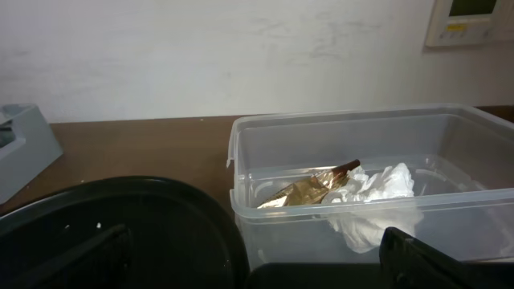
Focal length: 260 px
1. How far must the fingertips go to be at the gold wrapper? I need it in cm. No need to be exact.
25 cm
